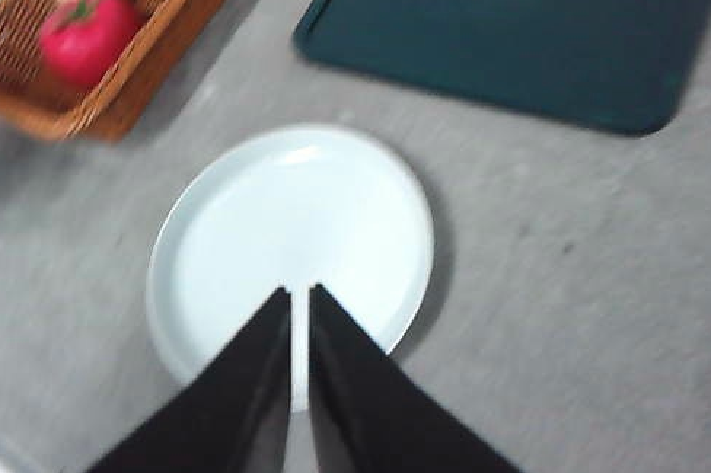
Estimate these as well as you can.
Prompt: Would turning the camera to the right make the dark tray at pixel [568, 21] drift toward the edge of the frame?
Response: no

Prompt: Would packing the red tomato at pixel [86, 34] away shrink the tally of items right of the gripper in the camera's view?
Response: no

